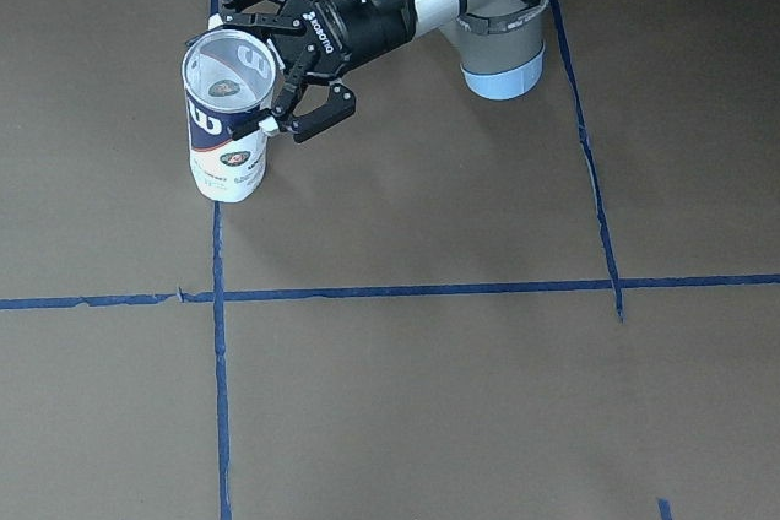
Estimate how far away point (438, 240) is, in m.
0.87
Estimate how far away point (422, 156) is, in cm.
91.2
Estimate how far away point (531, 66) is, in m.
0.79
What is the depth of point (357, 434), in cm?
78.6
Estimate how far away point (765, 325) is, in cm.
84.7
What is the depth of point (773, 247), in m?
0.88
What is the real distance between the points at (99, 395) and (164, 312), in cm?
9.8
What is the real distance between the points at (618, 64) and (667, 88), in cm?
6.0
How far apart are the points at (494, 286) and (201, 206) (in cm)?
30.8
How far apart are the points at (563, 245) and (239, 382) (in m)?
0.36
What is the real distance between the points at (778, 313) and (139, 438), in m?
0.64
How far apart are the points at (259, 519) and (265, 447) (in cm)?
6.3
